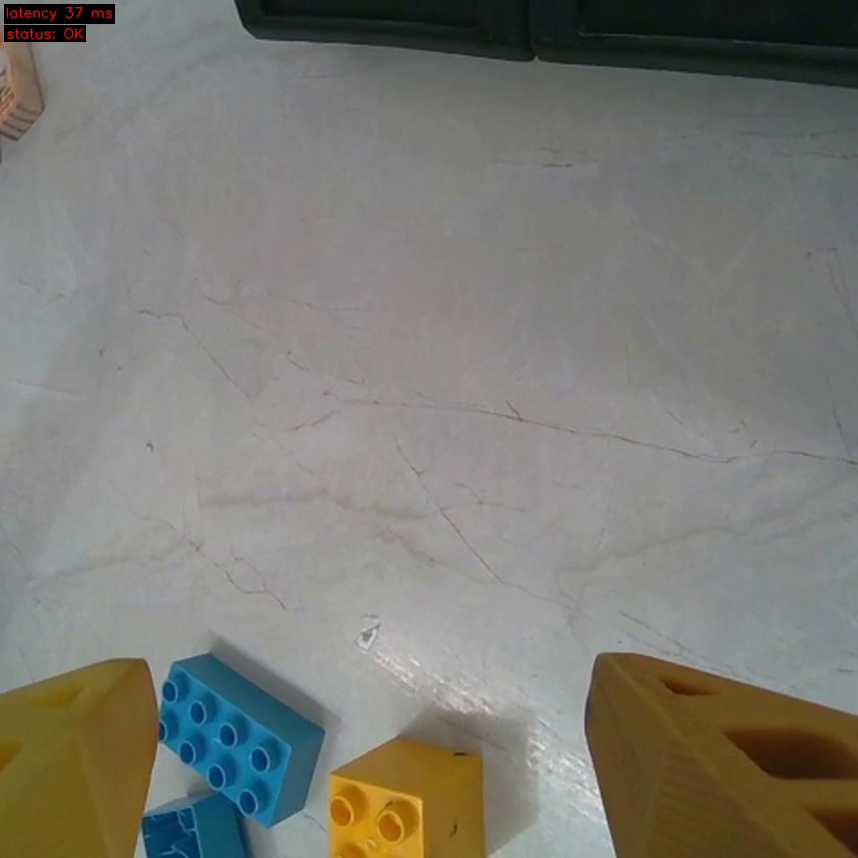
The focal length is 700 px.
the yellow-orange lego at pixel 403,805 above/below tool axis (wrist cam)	down: 10.2 centimetres
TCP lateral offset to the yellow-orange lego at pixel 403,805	right: 1.0 centimetres
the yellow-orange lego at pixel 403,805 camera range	18.9 centimetres
